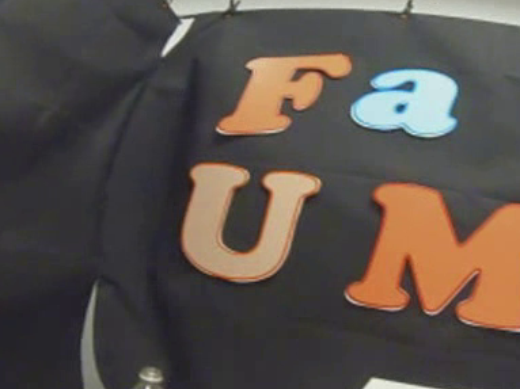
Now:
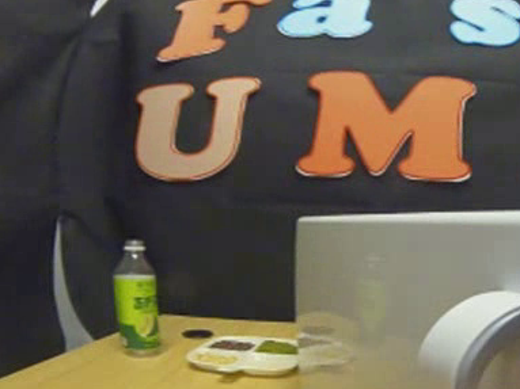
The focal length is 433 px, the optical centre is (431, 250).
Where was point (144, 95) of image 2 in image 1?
[198, 171]
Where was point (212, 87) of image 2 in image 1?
[269, 179]
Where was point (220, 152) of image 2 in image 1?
[268, 257]
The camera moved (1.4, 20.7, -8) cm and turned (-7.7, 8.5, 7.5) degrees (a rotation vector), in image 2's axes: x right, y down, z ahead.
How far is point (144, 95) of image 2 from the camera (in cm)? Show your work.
Match in image 1: (198, 171)
Lens distortion: too large to triangulate
Depth ~ 90.0 cm
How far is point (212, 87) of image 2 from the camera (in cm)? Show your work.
Match in image 1: (269, 179)
Lens distortion: too large to triangulate
Depth ~ 90.5 cm
